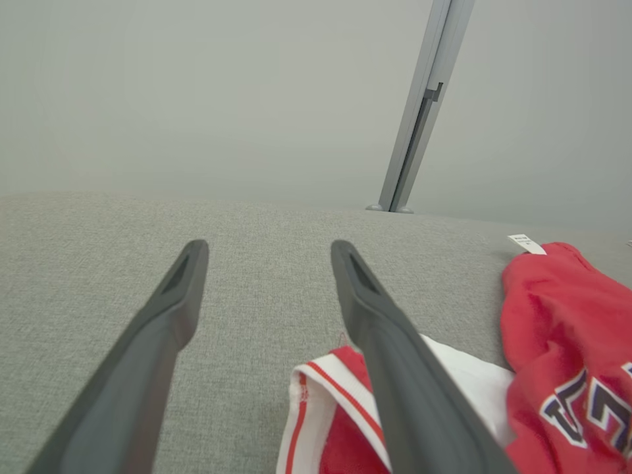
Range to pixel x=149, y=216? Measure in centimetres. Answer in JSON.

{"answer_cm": 33.7}

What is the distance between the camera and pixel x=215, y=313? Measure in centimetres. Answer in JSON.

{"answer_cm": 22.6}

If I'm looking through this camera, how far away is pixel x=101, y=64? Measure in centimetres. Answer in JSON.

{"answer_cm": 53.4}

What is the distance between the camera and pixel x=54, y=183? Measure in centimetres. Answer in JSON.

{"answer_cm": 64.5}

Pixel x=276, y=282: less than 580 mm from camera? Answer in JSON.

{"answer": true}

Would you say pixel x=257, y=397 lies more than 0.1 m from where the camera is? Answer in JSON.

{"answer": true}

